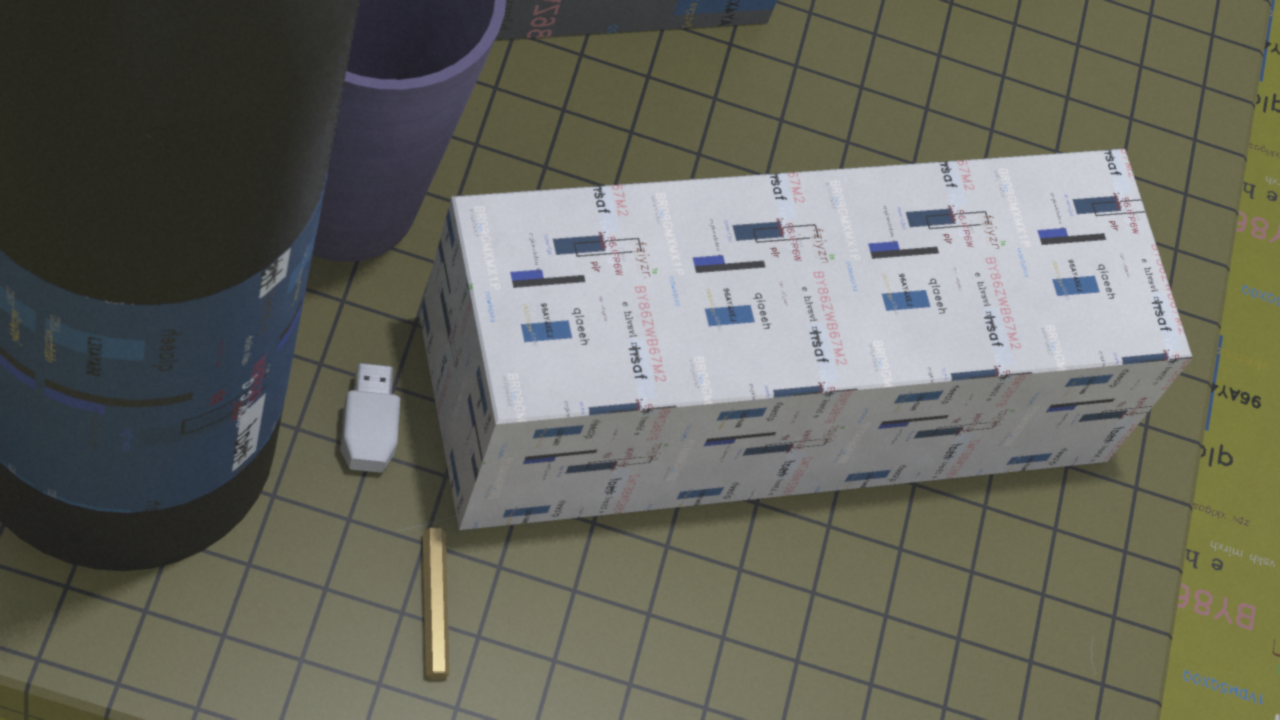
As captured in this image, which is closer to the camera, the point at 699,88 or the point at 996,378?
the point at 996,378

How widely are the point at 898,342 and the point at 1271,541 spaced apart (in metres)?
0.958

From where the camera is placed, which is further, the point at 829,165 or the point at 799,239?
the point at 829,165

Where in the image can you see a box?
(792, 333)

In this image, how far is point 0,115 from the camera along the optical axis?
0.556 m

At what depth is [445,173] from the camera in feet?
2.696

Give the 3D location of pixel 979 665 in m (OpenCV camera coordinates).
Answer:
(0.100, 0.090, 0.780)

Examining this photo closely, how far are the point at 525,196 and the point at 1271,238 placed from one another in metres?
1.103

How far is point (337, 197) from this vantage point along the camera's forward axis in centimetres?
76.0

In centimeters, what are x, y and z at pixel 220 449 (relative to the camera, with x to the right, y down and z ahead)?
(-10.9, 2.3, 69.2)

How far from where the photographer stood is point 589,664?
75.5 cm

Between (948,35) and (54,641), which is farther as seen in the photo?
(948,35)

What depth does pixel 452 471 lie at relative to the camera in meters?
0.768

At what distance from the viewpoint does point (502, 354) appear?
0.715m

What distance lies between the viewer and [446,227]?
0.746 meters

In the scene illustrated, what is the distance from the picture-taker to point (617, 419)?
0.719 m

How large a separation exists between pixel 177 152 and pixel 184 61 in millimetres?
25

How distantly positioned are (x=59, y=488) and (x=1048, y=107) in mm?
361
